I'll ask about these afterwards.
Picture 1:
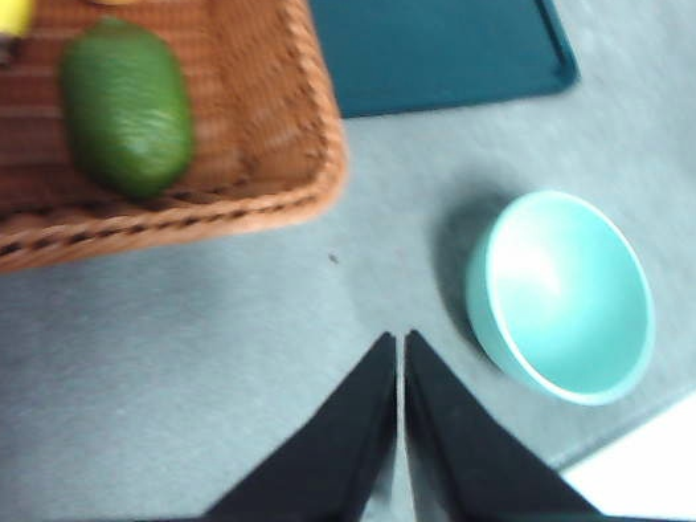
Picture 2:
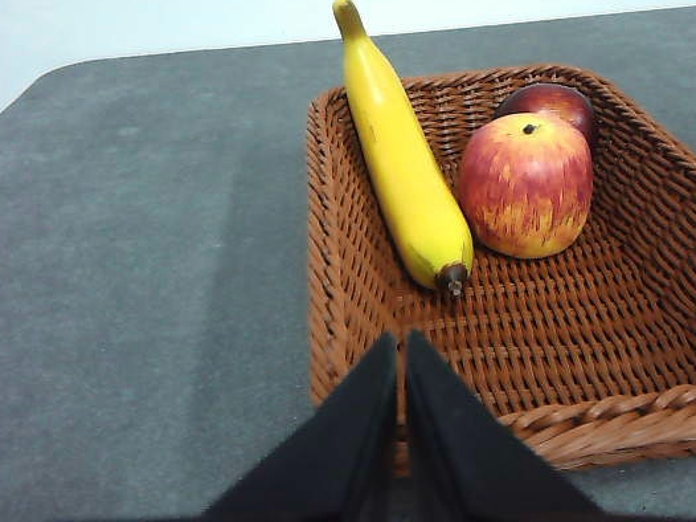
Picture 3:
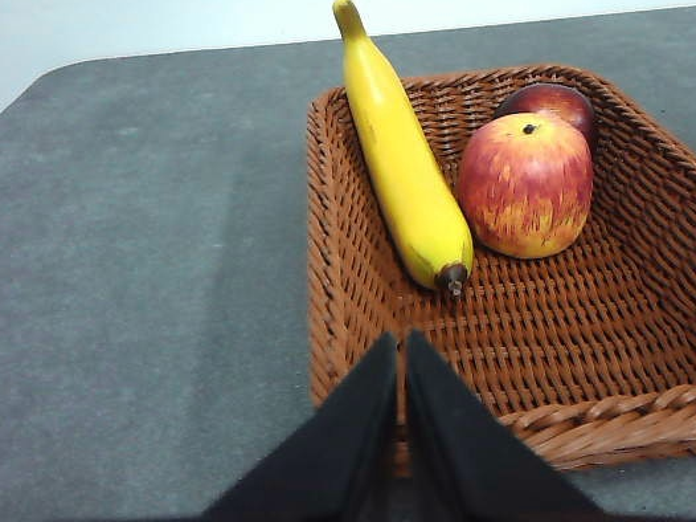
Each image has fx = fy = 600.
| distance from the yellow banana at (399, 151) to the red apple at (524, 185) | 7.7 centimeters |
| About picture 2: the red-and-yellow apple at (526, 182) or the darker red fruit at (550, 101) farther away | The darker red fruit |
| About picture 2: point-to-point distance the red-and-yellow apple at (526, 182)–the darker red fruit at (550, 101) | 8.4 centimeters |
